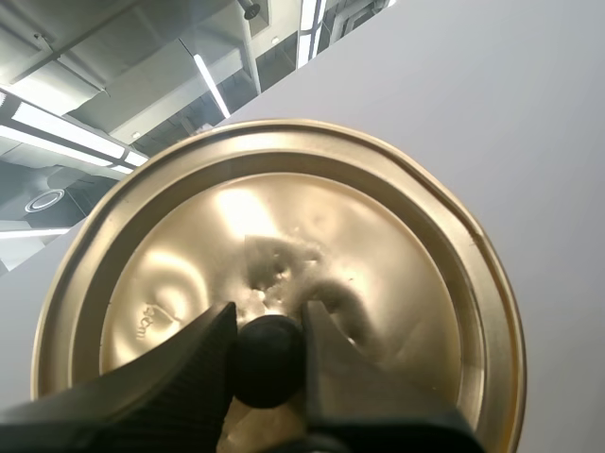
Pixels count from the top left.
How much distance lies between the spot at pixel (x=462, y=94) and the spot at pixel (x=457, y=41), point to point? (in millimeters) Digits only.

59

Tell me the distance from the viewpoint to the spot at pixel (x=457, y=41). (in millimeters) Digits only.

390

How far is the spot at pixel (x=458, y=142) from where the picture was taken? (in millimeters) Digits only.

375

